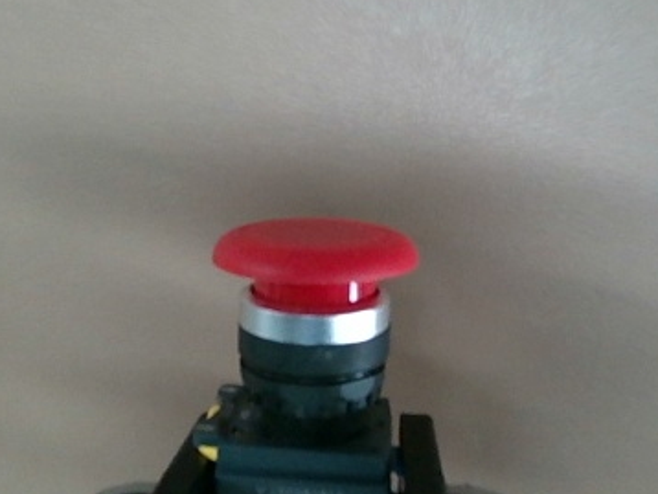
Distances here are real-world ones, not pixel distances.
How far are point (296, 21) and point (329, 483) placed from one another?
0.126m

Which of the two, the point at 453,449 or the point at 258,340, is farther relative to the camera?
the point at 453,449

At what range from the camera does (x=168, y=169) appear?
213mm

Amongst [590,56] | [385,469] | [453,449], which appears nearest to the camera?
[385,469]

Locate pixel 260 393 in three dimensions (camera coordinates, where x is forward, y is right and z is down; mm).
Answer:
(146, -14, 29)

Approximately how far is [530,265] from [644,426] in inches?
2.35

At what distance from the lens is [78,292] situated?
223mm

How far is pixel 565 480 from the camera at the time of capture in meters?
0.216

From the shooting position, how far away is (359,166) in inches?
8.10

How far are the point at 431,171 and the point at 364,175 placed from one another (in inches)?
0.75

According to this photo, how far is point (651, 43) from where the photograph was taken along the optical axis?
189mm

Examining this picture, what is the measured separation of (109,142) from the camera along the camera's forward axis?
21.3 cm

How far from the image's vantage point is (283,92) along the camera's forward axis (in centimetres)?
20.4

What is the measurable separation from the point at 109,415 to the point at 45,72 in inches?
4.22

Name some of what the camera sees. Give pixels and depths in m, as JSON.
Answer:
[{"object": "red button", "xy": [315, 309], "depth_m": 0.140}]

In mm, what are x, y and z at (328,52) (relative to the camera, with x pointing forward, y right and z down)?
(201, 0, -56)

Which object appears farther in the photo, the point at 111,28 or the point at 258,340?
the point at 111,28

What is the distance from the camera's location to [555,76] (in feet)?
0.637
